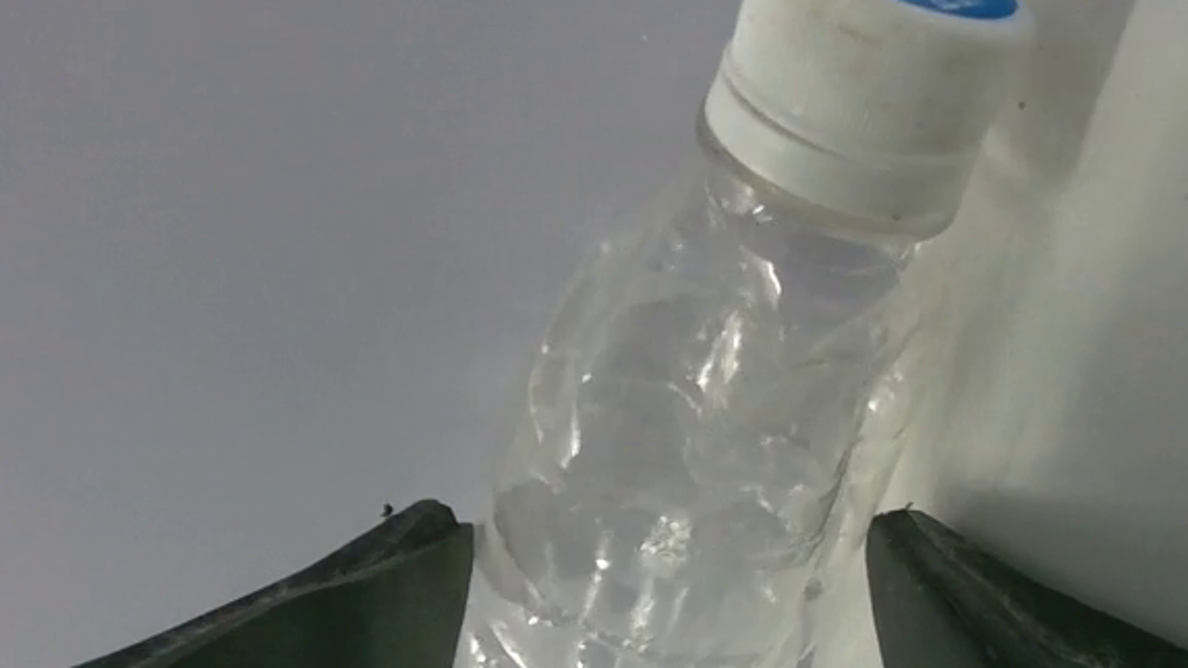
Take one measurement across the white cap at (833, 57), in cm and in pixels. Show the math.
True size: about 2.9 cm
Endpoints: (738, 21), (992, 118)
Size in the image = sqrt((992 - 738)^2 + (118 - 21)^2) = 272 px
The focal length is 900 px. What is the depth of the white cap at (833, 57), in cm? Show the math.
Distance from the camera = focal length * true size / size in the image = 900 * 2.9 / 272 = 9.6 cm
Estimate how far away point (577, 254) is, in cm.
15.1
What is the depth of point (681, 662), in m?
0.14
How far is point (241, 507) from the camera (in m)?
0.17
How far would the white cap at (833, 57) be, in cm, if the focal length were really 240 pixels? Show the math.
Distance from the camera = focal length * true size / size in the image = 240 * 2.9 / 272 = 2.6 cm
